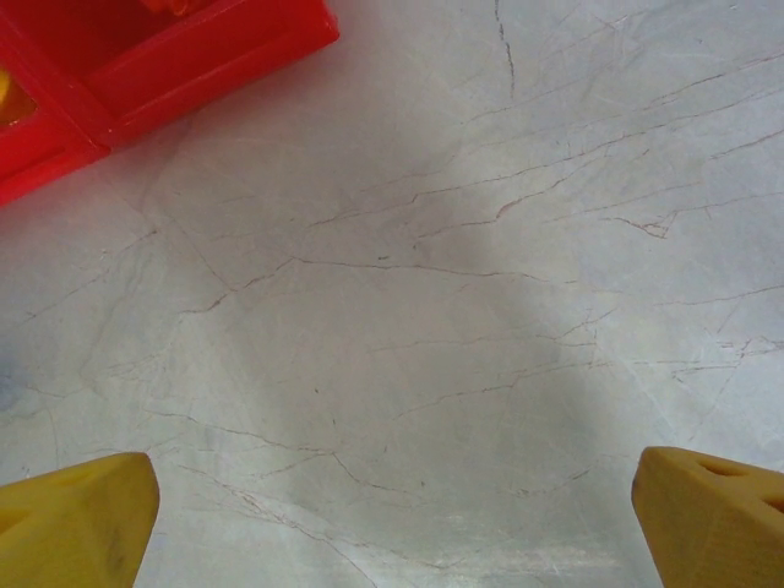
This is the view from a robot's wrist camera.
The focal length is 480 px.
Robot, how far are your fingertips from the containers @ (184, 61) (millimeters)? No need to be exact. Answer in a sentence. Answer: From the fingertips, the distance to the containers @ (184, 61) comes to 178 millimetres.
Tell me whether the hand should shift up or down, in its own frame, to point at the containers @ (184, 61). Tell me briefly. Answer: Move the gripper up.
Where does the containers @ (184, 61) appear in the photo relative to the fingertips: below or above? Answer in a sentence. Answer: In the photo, the containers @ (184, 61) is above the fingertips.
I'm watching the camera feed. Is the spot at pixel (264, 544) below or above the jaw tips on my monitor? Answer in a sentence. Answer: In the image, the spot at pixel (264, 544) is below the jaw tips.
